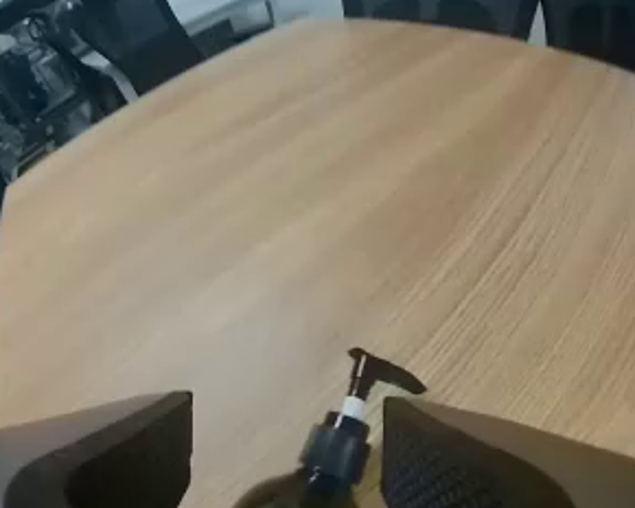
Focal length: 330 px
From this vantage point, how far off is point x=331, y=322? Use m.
0.19 metres
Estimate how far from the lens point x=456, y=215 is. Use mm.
220 millimetres
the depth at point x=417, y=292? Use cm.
19 centimetres
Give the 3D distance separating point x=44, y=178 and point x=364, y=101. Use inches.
20 inches
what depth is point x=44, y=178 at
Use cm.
44 centimetres
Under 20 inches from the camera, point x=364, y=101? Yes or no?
Yes
